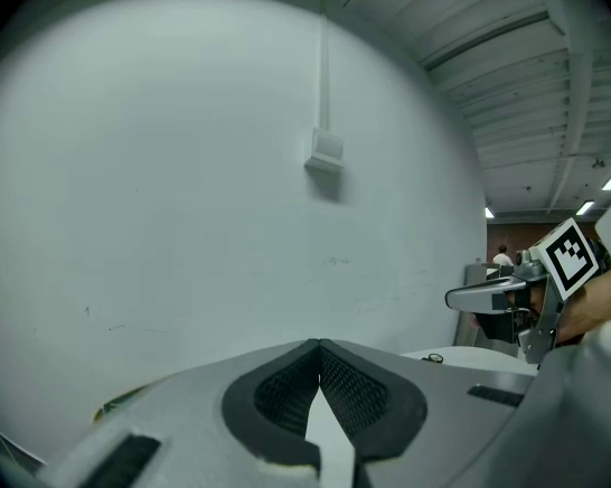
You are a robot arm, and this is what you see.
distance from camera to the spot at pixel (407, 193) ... 55.7 cm
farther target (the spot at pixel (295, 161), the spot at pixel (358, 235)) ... the spot at pixel (358, 235)
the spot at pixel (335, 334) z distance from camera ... 41.7 cm
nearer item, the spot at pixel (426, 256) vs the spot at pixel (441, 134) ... the spot at pixel (426, 256)
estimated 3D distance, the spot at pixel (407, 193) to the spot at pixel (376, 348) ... 57.5 cm
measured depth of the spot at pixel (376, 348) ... 48.3 cm
